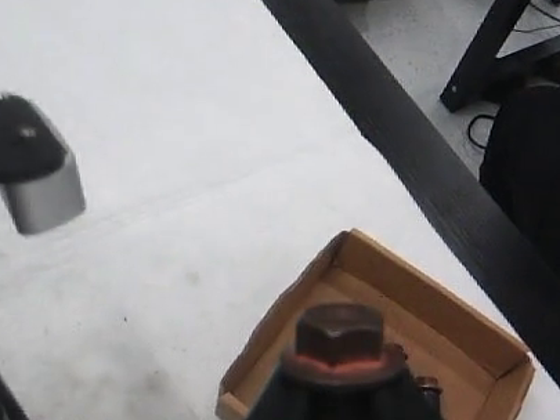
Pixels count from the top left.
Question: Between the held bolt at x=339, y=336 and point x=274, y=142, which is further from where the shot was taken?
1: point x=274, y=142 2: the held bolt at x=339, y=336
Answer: 1

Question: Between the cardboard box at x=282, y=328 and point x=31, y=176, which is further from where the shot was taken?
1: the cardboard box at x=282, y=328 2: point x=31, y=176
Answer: 1

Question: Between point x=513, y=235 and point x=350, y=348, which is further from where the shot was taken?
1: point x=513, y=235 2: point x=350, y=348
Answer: 1

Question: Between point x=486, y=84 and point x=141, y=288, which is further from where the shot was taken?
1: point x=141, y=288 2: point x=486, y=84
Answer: 2

